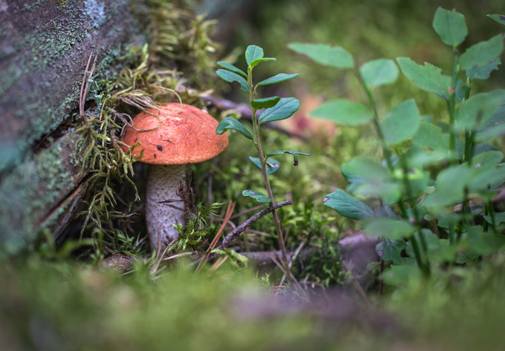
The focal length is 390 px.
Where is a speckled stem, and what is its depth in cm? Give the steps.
Pixel: (165, 210)
Opposite edges: (156, 251), (167, 166)
Span in pixels = sqrt((167 - 156)^2 + (251 - 166)^2) = 86 px
Real span: about 5.5 cm
Depth = focal length * real span / span in pixels = 390 * 5.5 / 86 = 24.9 cm
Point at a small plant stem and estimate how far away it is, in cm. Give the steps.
Pixel: (266, 176)
Opposite edges: (247, 68), (289, 280)
Span in pixels = sqrt((289 - 247)^2 + (280 - 68)^2) = 216 px
Real span: about 11.5 cm
Depth = focal length * real span / span in pixels = 390 * 11.5 / 216 = 20.8 cm
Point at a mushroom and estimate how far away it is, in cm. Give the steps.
Pixel: (171, 159)
Opposite edges: (154, 248), (183, 105)
Span in pixels = sqrt((183 - 154)^2 + (248 - 105)^2) = 146 px
Real span: about 8.5 cm
Depth = focal length * real span / span in pixels = 390 * 8.5 / 146 = 22.7 cm
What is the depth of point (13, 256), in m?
0.162
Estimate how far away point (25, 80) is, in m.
0.180
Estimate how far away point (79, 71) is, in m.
0.217
